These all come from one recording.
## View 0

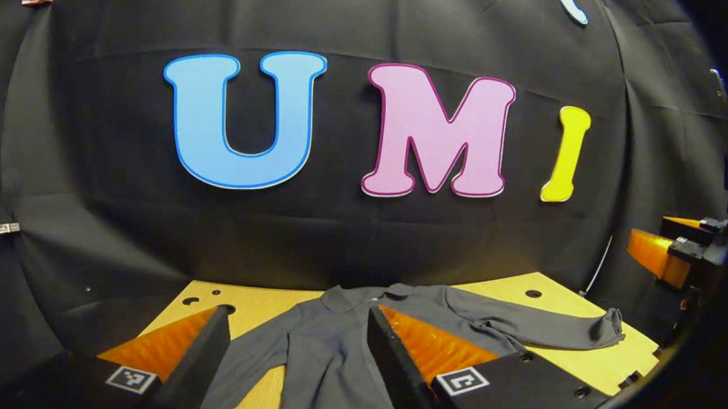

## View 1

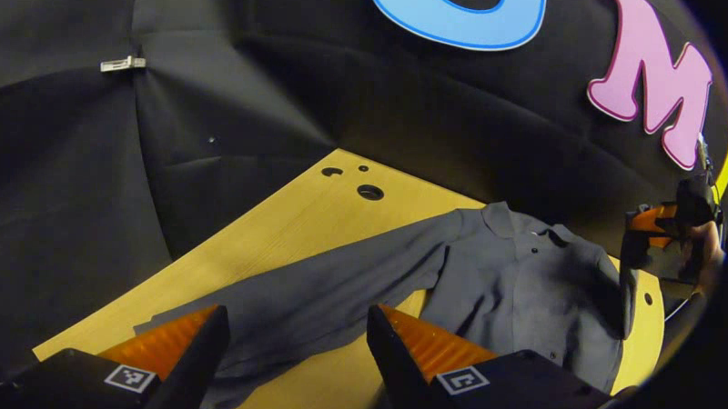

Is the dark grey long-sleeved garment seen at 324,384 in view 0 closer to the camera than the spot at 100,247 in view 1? yes
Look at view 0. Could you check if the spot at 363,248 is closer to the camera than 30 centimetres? no
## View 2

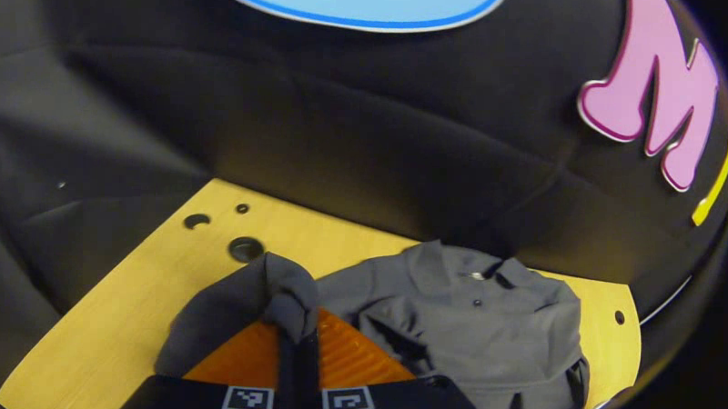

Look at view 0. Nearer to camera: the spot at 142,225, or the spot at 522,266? spot at 142,225
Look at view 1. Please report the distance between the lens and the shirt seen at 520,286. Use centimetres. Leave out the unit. 42.2
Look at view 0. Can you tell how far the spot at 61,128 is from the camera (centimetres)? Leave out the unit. 39.7
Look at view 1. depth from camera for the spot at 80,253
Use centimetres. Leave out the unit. 41.9
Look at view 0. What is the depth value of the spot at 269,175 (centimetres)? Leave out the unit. 55.0
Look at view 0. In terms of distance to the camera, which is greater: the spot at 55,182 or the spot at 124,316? spot at 124,316
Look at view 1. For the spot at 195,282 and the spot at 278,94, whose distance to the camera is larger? spot at 278,94
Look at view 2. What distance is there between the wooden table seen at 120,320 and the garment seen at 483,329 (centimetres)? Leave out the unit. 47.8
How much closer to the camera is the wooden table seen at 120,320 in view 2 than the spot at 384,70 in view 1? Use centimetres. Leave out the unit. 24.5
